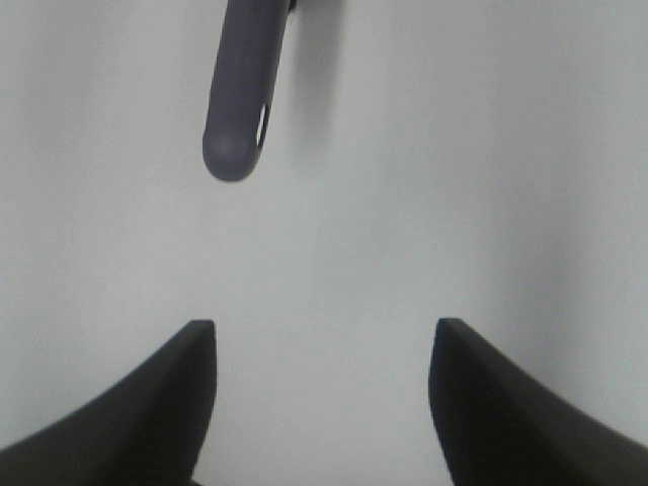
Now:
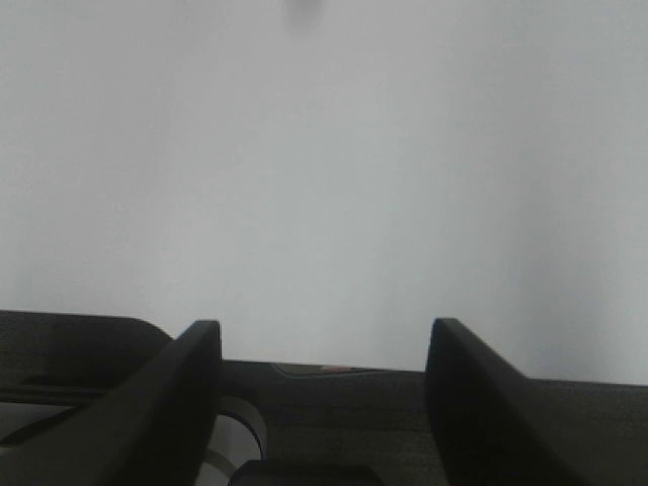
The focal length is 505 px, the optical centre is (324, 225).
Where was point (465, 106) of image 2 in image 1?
[475, 262]
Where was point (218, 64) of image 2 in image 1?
[228, 221]
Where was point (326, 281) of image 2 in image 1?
[338, 438]
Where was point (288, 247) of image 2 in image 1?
[301, 406]
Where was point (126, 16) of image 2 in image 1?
[129, 172]
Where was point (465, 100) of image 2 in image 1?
[475, 255]
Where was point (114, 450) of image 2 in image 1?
on the gripper
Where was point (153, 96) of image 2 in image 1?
[163, 258]
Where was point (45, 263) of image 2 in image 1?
hidden
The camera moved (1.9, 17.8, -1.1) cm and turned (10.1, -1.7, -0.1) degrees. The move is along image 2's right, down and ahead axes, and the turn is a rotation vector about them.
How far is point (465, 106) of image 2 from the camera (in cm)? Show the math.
In image 1: (475, 262)
Lens distortion: small
Corrected for the turn = (475, 262) rotated by (-10.1, 1.7, 0.1) degrees = (496, 355)
Parallax in y = 355 - 106 = 249 px
Pixels from centre = 355 - 225 = 130 px
Depth = (focal length * move down - pixels from centre * move ahead) / parallax = (505 * 17.8 - 130 * (-1.1)) / 249 = (8989 - (-143)) / 249 = 9132 / 249 = 36.7 cm
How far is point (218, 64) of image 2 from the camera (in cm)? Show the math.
In image 1: (228, 221)
Lens distortion: small
Corrected for the turn = (228, 221) rotated by (-10.1, 1.7, 0.1) degrees = (242, 310)
Parallax in y = 310 - 64 = 246 px
Pixels from centre = 310 - 225 = 85 px
Depth = (focal length * move down - pixels from centre * move ahead) / parallax = (505 * 17.8 - 85 * (-1.1)) / 246 = (8989 - (-93.5)) / 246 = 9082.5 / 246 = 36.9 cm
